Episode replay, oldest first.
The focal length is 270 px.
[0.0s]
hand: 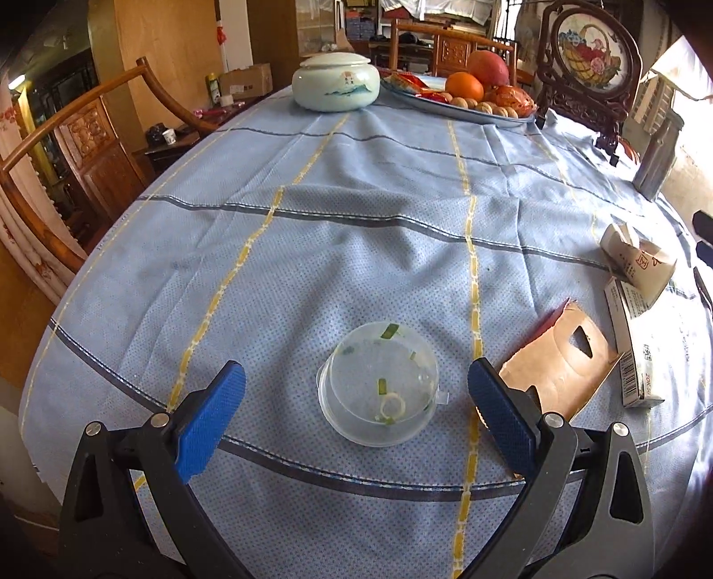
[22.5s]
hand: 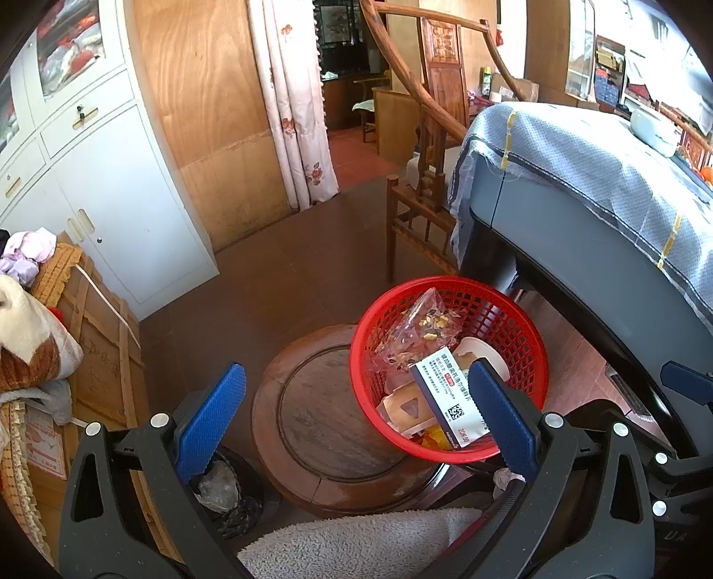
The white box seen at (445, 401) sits 23.7 cm from the camera.
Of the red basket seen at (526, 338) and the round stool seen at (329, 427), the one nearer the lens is the red basket.
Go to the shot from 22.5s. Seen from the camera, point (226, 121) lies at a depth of 105.7 cm.
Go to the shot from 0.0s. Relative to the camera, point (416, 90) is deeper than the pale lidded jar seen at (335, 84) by 5.4 cm.
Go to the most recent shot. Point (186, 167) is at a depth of 107.1 cm.
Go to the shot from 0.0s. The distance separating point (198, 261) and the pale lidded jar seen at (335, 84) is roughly 30.4 cm.
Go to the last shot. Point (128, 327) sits 85.1 cm from the camera.
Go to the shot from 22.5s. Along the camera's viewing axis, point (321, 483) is 32.0 cm out.
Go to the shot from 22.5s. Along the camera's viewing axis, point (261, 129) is 119.6 cm out.
